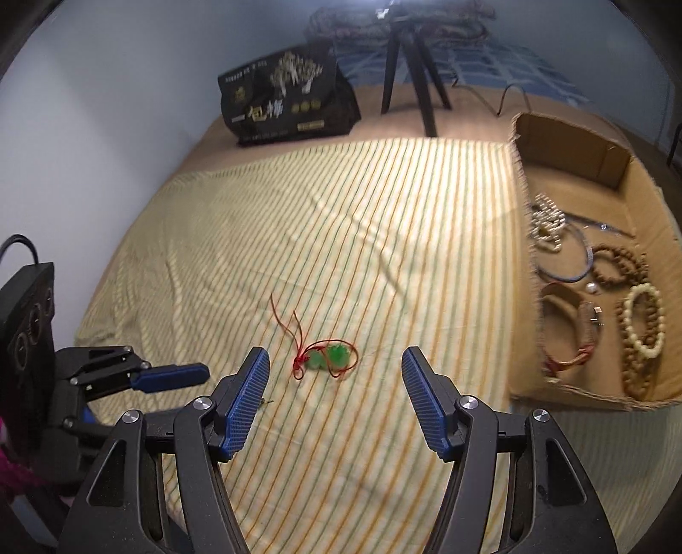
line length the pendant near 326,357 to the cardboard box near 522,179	0.19 m
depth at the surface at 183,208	0.37 m
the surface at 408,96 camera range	0.38 m
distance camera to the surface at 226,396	0.08 m
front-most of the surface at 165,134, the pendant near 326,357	the pendant near 326,357
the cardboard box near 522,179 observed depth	0.14 m
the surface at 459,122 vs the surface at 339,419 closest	the surface at 339,419
